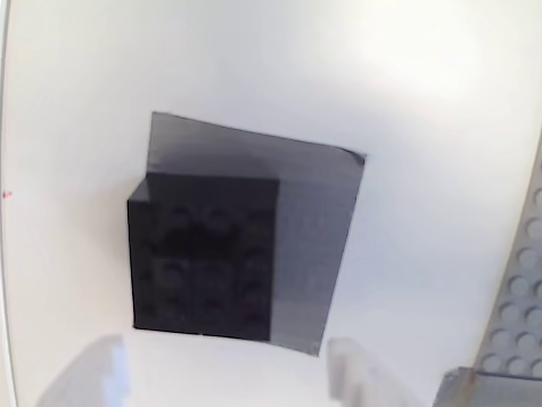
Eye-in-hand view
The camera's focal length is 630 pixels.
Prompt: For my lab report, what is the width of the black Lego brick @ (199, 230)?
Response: 3.1 centimeters

